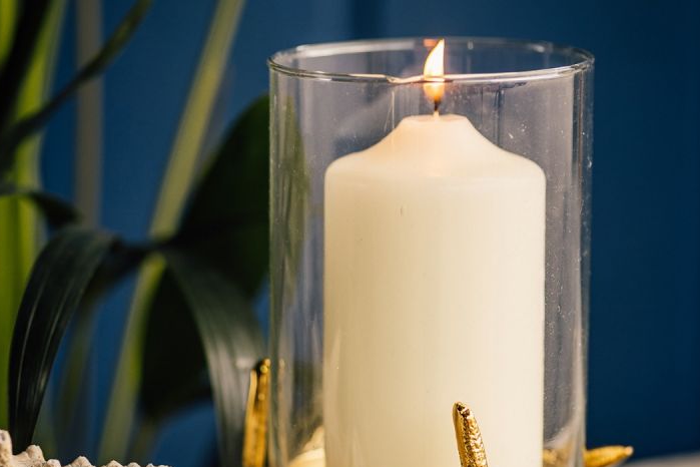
How far from the camera would you say the white pillar candle at (432, 322) is? Answer in a sentence.
The camera sees the white pillar candle at (432, 322) at a depth of 0.52 m.
Tell me the distance between the camera and the glass rim. Answer in a sentence.
The glass rim has a depth from the camera of 0.60 m.
Quick one: depth of the gold starfish candle holder at (423, 334)? Answer in a sentence.
The gold starfish candle holder at (423, 334) has a depth from the camera of 0.52 m.
